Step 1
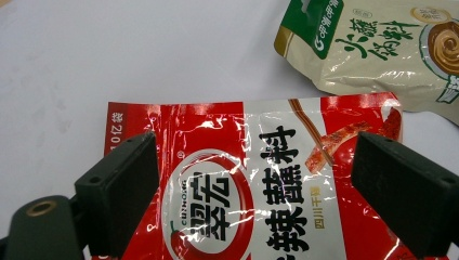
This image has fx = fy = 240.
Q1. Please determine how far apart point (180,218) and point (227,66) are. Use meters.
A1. 0.130 metres

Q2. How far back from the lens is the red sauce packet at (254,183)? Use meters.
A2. 0.164 metres

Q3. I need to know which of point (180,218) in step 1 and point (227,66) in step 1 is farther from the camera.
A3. Point (227,66) in step 1

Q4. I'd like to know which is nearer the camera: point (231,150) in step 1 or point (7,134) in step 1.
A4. Point (231,150) in step 1

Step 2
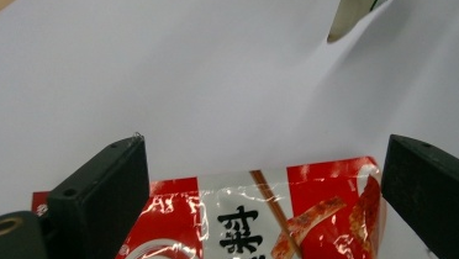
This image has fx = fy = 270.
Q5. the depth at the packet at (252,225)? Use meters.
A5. 0.158 metres

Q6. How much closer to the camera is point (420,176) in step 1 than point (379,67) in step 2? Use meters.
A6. 0.141 metres

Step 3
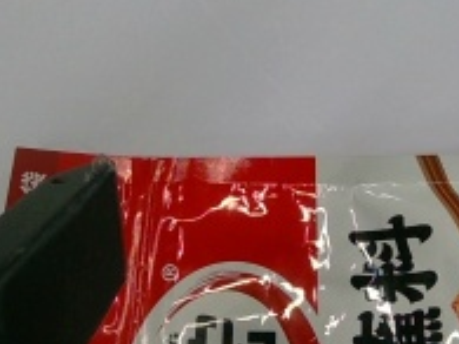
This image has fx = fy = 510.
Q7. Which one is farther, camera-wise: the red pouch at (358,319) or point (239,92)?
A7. Point (239,92)

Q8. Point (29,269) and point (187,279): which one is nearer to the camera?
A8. Point (29,269)

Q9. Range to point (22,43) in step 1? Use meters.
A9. 0.240 metres

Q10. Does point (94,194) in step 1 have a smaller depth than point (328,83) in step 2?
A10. Yes

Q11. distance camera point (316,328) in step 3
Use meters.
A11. 0.157 metres

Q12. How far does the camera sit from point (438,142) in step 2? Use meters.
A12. 0.178 metres

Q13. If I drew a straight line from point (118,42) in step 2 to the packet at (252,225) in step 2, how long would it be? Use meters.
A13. 0.200 metres

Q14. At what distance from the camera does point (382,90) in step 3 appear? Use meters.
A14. 0.194 metres

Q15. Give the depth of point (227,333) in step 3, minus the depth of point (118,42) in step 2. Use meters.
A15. -0.087 metres

